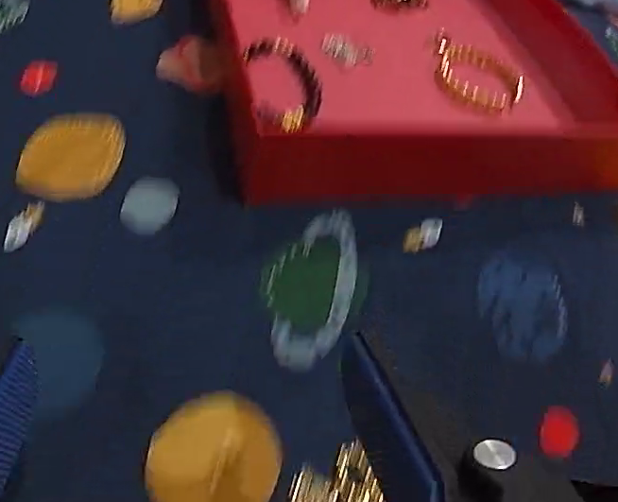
1. What's the depth to the spot at pixel 375,244, in millimeters? Answer in JSON.
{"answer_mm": 262}
2. Estimate how far the spot at pixel 98,69 lies from the spot at pixel 349,302 in the physical scene. Use millimeters. Answer in JSON.
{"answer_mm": 187}
3. Depth order question: does the spot at pixel 195,286 come after the spot at pixel 98,69 going away from the camera? Answer in JSON.
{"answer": false}
4. Report the depth value at the spot at pixel 79,101. Use millimeters. Answer in JSON.
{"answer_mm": 278}
5. So is the spot at pixel 270,51 further from the camera than 100 mm, would you say? Answer in JSON.
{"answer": true}
6. Work out how far the spot at pixel 270,51 is from the spot at pixel 61,36. Use millimeters. Answer in JSON.
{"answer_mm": 128}
7. please estimate depth for the spot at pixel 61,36
Use millimeters. Answer in JSON.
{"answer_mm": 309}
